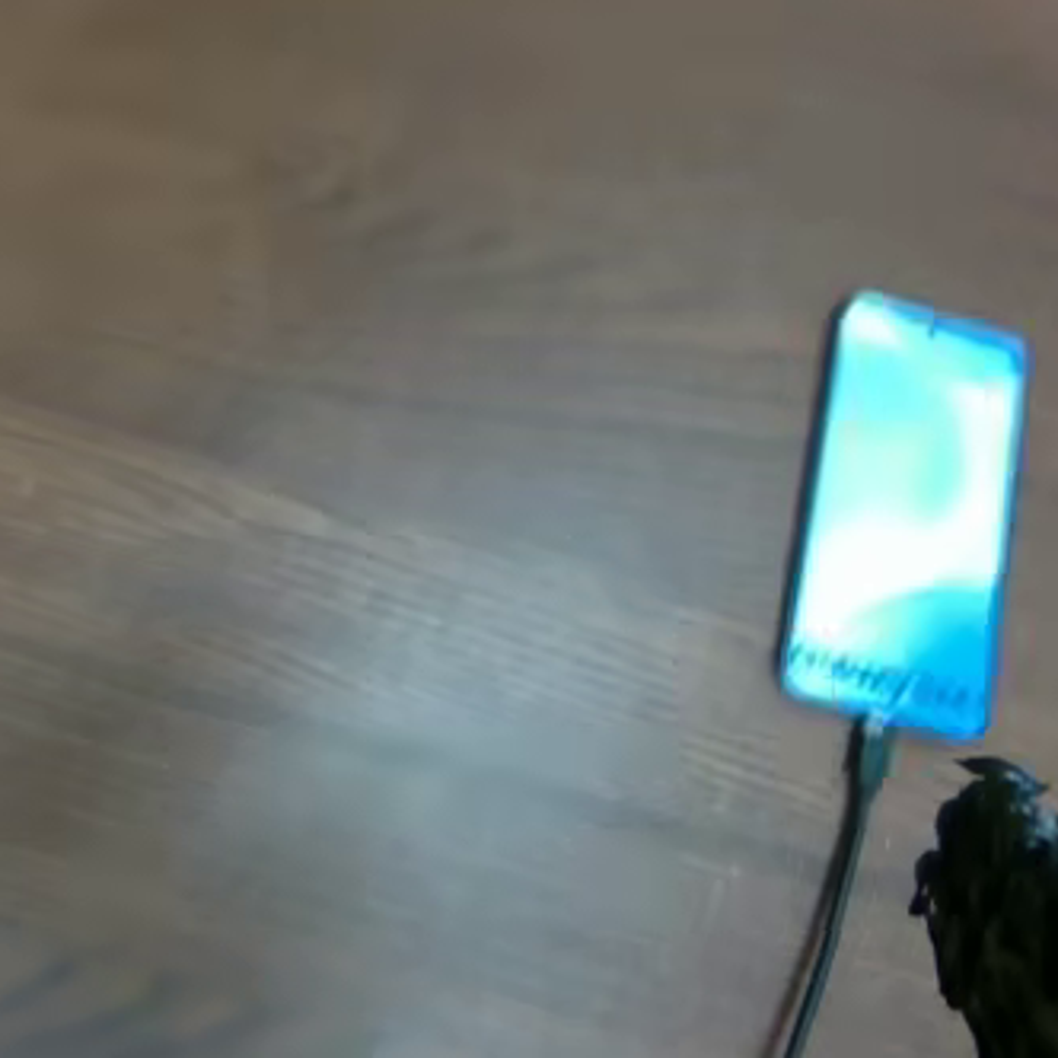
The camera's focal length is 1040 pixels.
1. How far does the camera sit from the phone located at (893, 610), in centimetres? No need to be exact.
37 centimetres.
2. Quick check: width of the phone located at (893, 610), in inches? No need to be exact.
3 inches.
